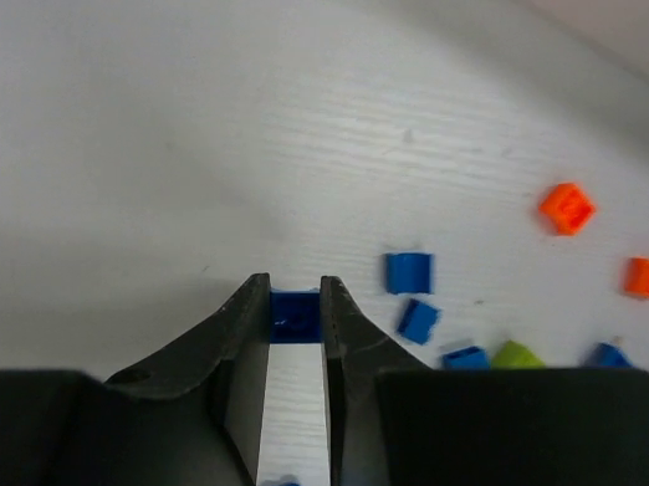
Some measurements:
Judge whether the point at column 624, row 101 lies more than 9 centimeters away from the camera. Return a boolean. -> True
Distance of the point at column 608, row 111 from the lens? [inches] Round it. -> ~8 inches.
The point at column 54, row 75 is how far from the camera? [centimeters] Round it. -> ~16 centimeters.
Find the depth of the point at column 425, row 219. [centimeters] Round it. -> ~19 centimeters.
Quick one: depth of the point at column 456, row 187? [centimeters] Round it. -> ~19 centimeters.
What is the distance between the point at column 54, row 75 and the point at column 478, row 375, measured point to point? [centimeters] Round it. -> ~18 centimeters.
